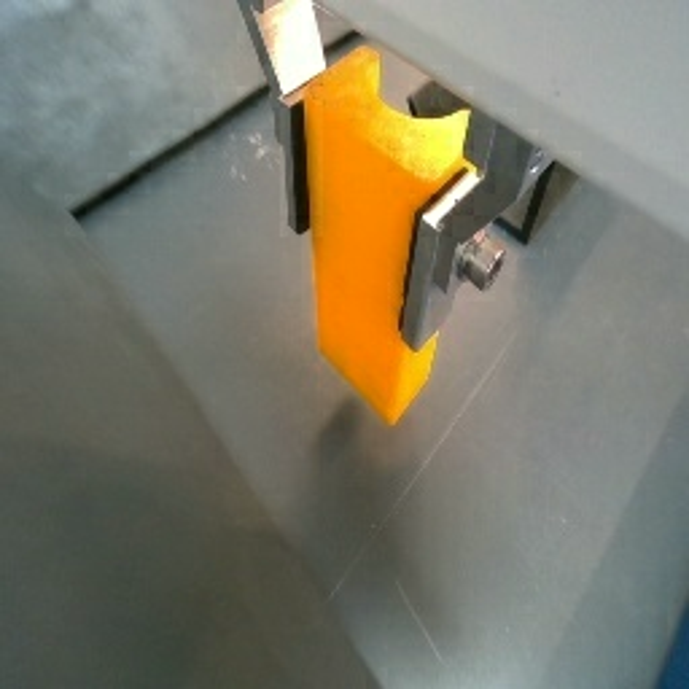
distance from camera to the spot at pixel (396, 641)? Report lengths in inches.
6.8
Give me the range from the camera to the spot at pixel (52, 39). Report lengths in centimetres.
27.5
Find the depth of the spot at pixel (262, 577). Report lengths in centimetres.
15.9
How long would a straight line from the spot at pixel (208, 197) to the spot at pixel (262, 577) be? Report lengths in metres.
0.210
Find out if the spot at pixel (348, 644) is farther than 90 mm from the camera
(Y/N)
Y.
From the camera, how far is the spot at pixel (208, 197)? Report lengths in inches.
11.7
